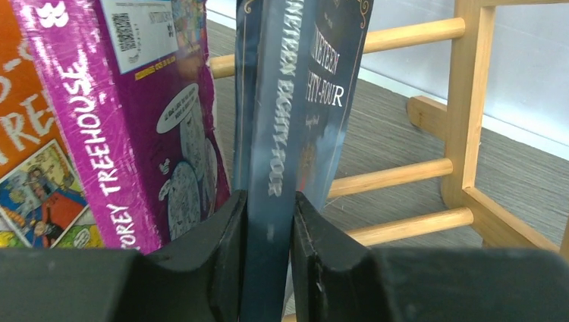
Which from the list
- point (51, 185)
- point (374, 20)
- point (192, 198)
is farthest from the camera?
point (374, 20)

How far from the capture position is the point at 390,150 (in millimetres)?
344

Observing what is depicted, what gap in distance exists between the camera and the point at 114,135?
0.358 ft

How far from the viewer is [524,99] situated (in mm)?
335

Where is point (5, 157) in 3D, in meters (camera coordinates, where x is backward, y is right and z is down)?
(-0.120, -0.107, -0.001)

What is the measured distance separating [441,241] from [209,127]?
9.41 inches

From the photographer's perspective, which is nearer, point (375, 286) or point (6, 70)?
point (375, 286)

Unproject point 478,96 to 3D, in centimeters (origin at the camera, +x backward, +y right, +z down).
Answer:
(-25.0, 14.6, -4.9)

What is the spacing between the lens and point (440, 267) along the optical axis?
3.3 centimetres

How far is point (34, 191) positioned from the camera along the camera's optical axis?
0.430 ft

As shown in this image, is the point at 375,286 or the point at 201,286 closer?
the point at 375,286

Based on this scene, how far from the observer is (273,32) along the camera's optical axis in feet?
0.311

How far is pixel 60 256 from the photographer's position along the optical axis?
0.033 m

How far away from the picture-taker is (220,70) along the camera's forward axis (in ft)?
0.753

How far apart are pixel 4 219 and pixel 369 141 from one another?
30.3 centimetres

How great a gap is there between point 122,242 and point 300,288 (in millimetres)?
74

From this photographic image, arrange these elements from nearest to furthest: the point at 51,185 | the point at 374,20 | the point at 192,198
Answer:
the point at 51,185, the point at 192,198, the point at 374,20

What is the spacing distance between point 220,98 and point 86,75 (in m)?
0.263

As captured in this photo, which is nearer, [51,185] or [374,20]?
[51,185]

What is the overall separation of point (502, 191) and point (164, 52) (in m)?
0.338

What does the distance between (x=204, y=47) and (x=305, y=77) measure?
140mm

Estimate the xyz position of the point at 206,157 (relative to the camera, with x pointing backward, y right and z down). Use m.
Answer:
(-0.214, -0.051, -0.003)

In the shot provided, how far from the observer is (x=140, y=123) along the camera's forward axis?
0.119 meters
